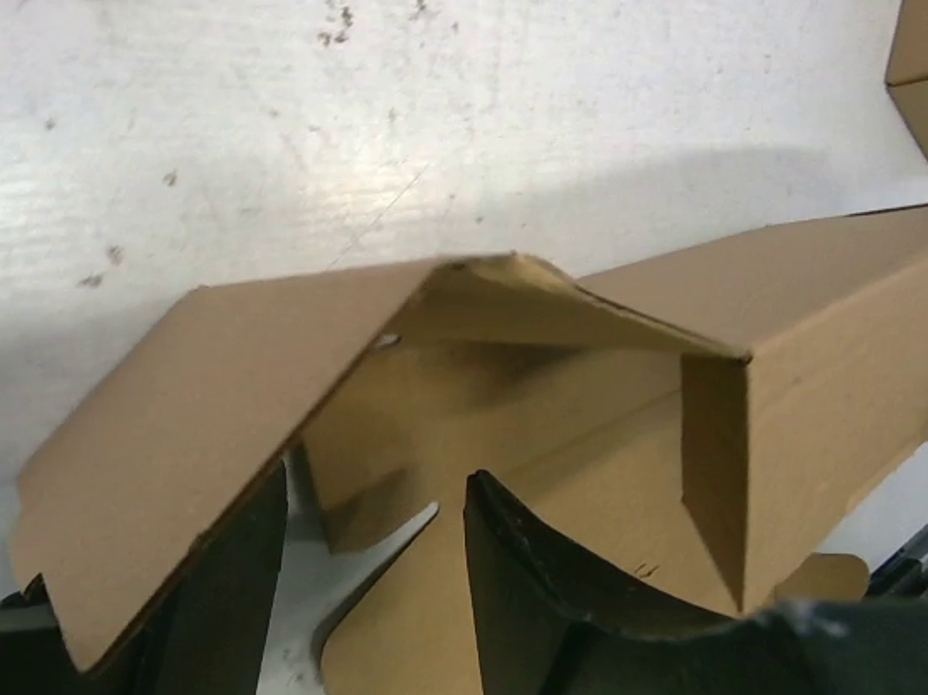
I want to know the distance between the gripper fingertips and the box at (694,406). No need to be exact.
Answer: From the end effector fingertips to the box at (694,406) it is 69 mm.
